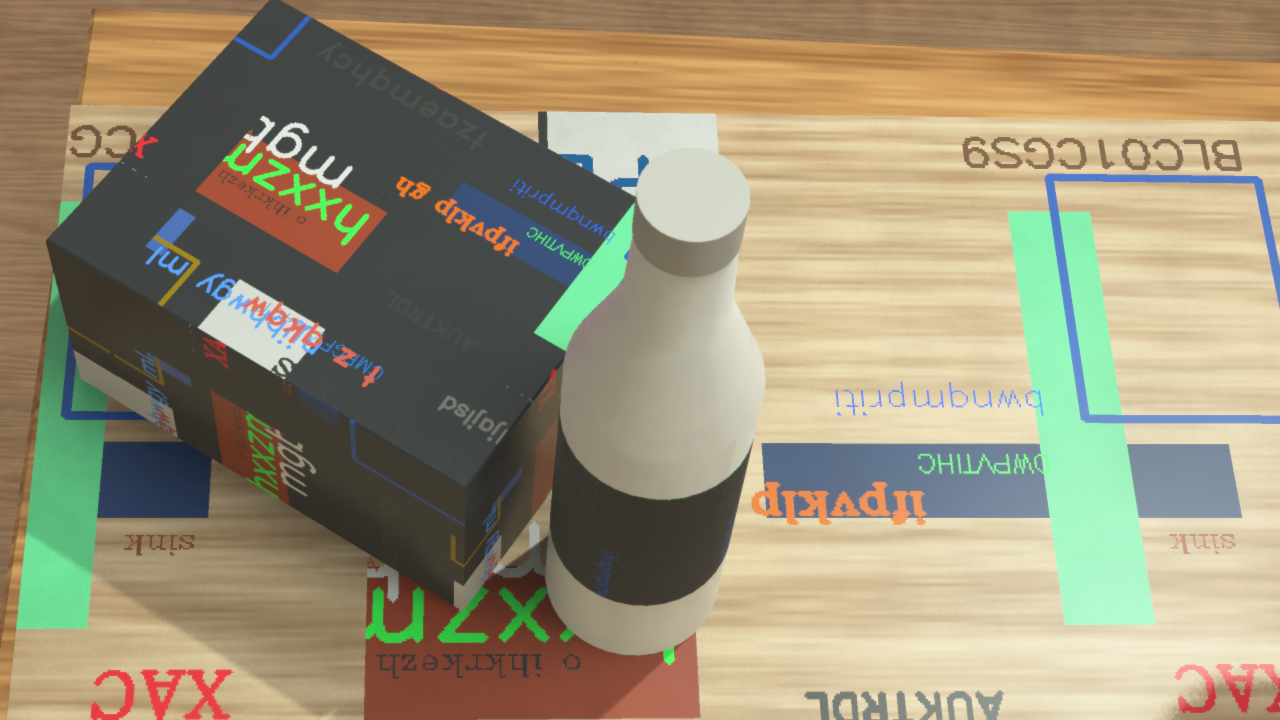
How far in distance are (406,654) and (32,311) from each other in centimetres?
106.6

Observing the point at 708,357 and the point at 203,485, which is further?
the point at 203,485

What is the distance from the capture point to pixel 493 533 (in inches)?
31.23

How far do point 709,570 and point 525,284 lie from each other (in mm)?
110

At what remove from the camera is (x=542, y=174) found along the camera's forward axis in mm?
796

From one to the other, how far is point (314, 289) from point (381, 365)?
0.117 feet

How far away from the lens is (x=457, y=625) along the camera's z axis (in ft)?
2.654

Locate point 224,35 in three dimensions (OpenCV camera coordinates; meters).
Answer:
(-0.162, -0.126, 0.929)

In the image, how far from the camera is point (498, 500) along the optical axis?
77.7 cm

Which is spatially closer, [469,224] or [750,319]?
[469,224]

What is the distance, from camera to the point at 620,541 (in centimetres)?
73.7

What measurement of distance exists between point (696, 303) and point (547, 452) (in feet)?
0.563

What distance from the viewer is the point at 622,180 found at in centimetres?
90.7

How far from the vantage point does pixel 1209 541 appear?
2.777ft

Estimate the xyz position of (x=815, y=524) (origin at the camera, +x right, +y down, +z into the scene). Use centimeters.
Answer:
(6.2, 5.8, 83.8)

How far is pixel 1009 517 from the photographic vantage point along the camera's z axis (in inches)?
33.28
